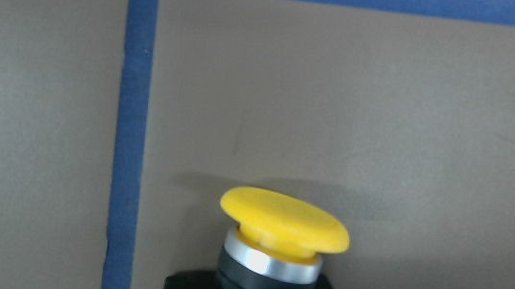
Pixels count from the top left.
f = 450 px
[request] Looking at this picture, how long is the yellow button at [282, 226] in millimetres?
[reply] 39
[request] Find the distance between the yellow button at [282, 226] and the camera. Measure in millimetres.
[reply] 129
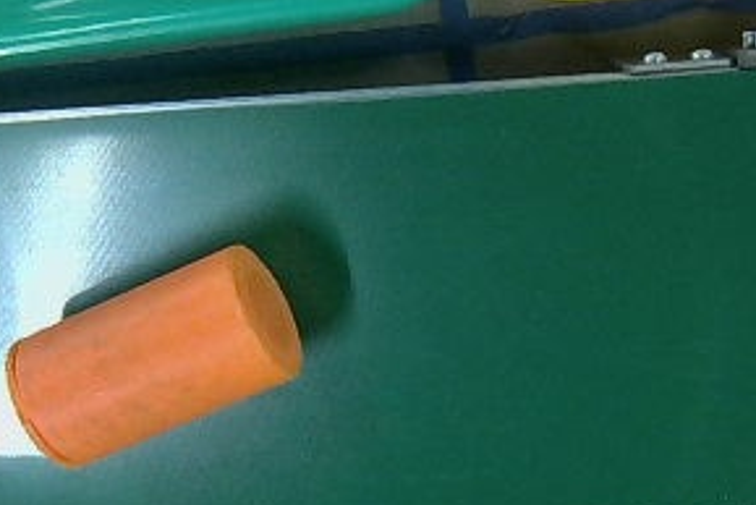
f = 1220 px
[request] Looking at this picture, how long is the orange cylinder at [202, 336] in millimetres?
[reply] 90
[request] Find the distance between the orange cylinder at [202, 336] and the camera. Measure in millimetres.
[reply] 375
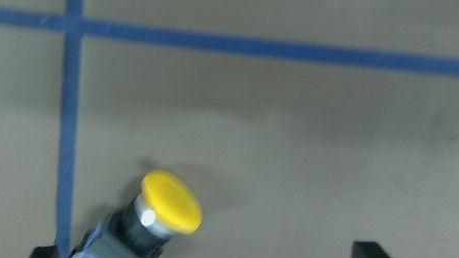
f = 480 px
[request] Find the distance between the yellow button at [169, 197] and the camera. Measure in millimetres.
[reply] 253
